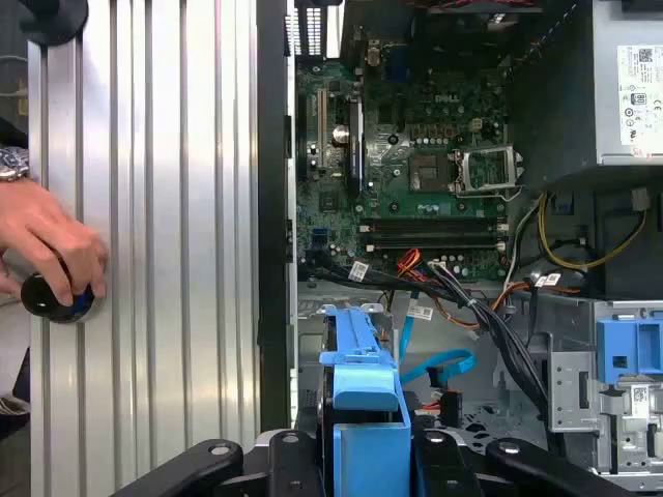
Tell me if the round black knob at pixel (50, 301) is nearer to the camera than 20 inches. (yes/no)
Yes.
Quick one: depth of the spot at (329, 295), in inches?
The depth is 18.2 inches.
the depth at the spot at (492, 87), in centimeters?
It's roughly 45.7 centimeters from the lens.
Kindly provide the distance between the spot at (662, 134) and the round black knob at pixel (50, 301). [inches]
Around 22.3 inches.
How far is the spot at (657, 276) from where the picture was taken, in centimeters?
About 38.3 centimeters.
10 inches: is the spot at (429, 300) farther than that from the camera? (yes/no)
Yes.
